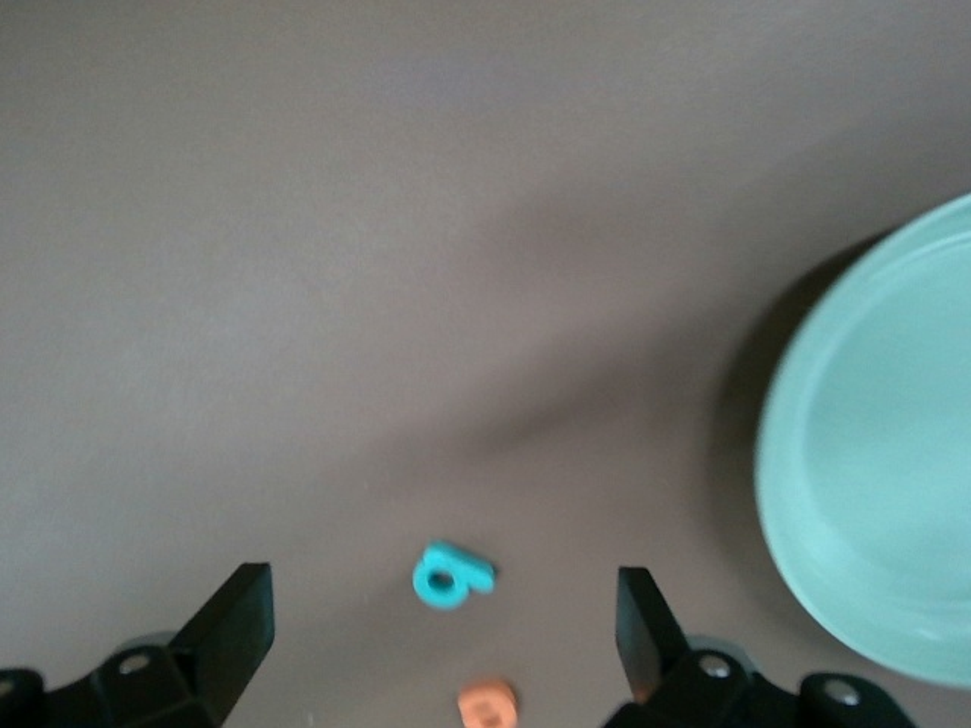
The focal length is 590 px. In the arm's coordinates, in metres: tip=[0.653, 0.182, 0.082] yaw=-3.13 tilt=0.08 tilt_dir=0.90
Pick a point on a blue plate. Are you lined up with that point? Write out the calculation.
Blue plate: at (865, 436)
Spot straight below the gripper: (471, 473)
Gap right in the image ≈ 0.159 m
Gap up in the image ≈ 0.016 m
Image right, in the arm's axes = (cos(yaw), sin(yaw)) = (cos(-3.13), sin(-3.13)) = (-1.000, -0.012)
Image up, in the arm's axes = (-sin(yaw), cos(yaw)) = (0.012, -1.000)
Move = gap right * image right + gap up * image up = 0.159 * (-1.000, -0.012) + 0.016 * (0.012, -1.000) = (-0.159, -0.018) m
Target = tip + move = (0.653, 0.182) + (-0.159, -0.018) = (0.494, 0.164) m
Length of the move = sqrt((-0.159)^2 + (-0.018)^2) = 0.160 m
Lined up (within 0.02 m)? 0.160 >= 0.02, so no
